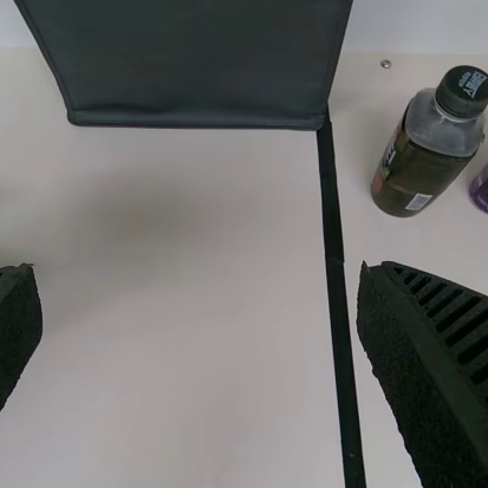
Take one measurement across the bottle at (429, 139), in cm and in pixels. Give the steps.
Physical size: about 6.5 cm
Opposite edges: (400, 124), (469, 159)
Size in pixels = sqrt((469 - 400)^2 + (159 - 124)^2) = 77 px
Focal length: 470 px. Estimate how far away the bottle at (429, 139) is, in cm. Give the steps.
Depth = focal length * physical size / size in pixels = 470 * 6.5 / 77 = 39.7 cm
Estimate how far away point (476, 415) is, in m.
0.068
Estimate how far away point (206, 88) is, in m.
0.493
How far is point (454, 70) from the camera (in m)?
0.361
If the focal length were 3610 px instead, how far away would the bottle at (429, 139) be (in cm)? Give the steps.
Depth = focal length * physical size / size in pixels = 3610 * 6.5 / 77 = 304.7 cm
